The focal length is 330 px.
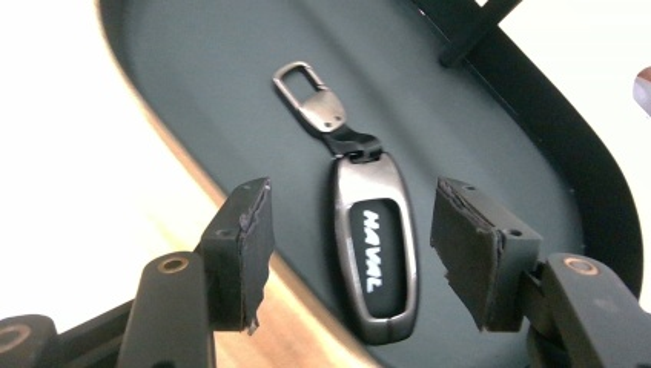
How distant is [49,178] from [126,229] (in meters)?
0.042

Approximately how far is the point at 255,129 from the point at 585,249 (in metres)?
0.193

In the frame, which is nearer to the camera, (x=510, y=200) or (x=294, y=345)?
(x=294, y=345)

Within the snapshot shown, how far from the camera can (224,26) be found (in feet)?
0.578

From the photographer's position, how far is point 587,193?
183 millimetres

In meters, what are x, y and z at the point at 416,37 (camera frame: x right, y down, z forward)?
(0.053, -0.084, 0.191)

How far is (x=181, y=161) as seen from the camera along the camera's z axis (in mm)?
161

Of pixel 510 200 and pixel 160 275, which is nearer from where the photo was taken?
pixel 160 275

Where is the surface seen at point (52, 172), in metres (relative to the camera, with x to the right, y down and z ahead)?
(-0.125, -0.005, 0.152)

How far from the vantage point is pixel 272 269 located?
0.159m

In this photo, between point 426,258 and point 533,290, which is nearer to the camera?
point 533,290

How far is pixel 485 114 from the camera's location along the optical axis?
18.9 centimetres

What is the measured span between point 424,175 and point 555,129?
7.6cm

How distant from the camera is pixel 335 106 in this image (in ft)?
0.561

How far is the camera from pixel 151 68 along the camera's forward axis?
16.7 cm

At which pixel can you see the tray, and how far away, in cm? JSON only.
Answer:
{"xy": [192, 92], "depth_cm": 16.8}

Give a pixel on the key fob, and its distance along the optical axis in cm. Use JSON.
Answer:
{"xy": [375, 247], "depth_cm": 15.1}

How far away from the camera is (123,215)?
15.3cm

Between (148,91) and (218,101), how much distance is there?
0.034 metres
